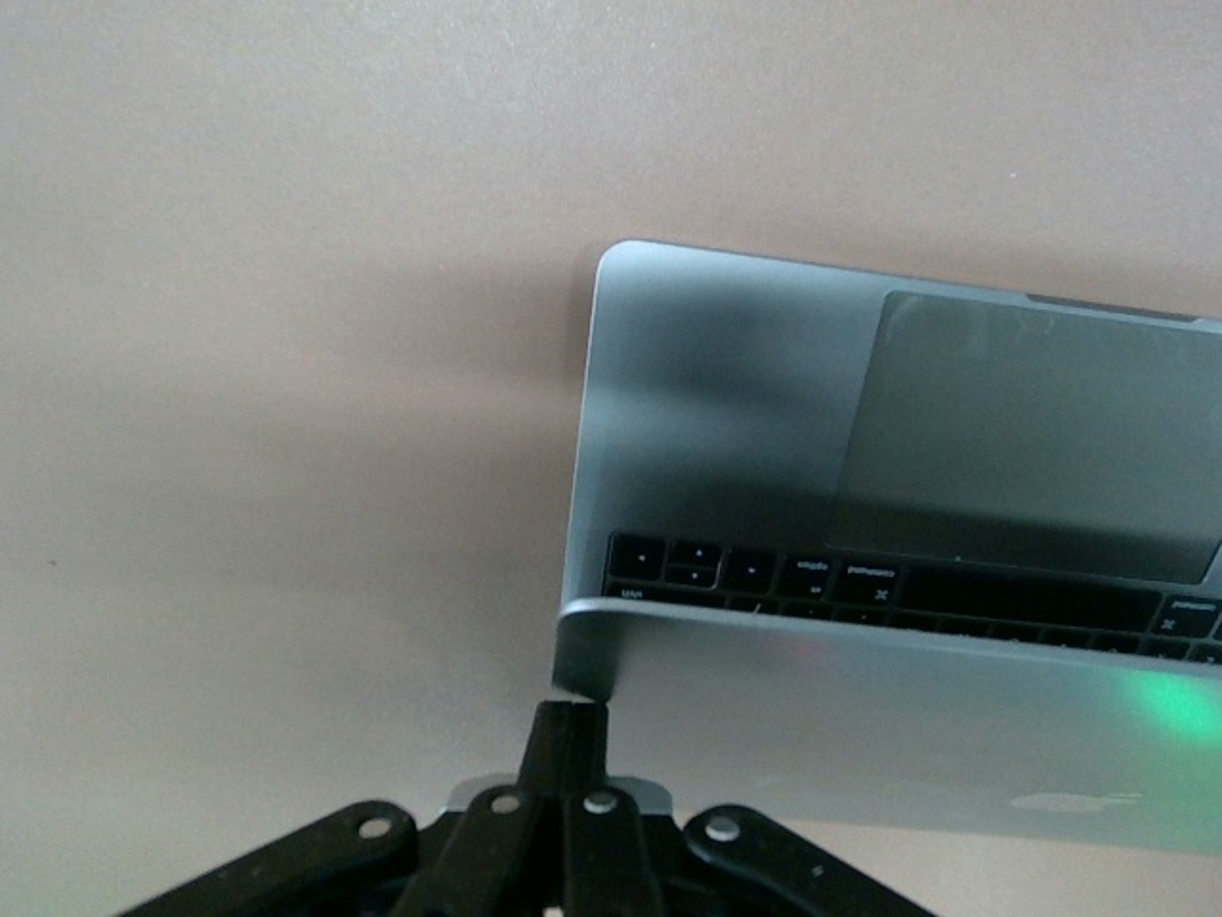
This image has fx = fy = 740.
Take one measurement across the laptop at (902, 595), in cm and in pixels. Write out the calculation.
Physical span ≈ 15.9 cm
Opposite edges: (881, 825), (933, 281)
Apparent span = √((933 - 881)² + (825 - 281)²) = 546 px
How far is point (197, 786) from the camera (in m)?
0.293
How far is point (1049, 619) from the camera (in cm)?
25.8
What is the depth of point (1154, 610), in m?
0.257
